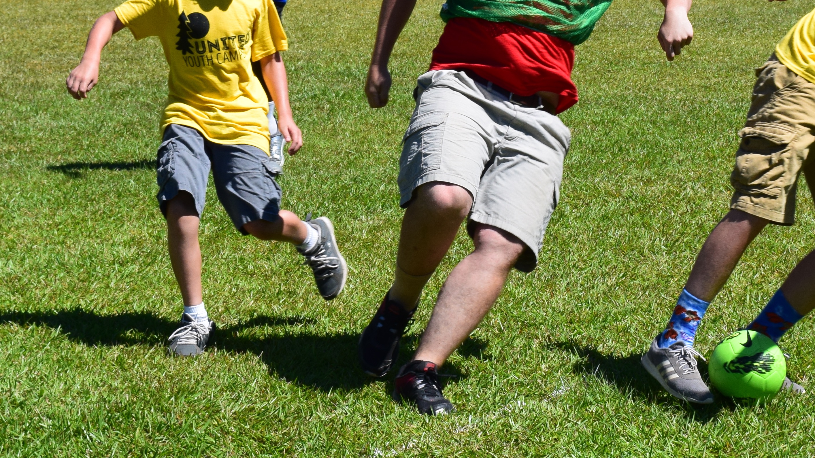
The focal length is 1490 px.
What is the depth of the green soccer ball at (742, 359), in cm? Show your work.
Edges: (708, 365), (786, 365)
Actual size ≈ 26.2 cm
Size in the image = 786 - 708 = 78 px
Depth = focal length * actual size / size in the image = 1490 * 26.2 / 78 = 500.5 cm
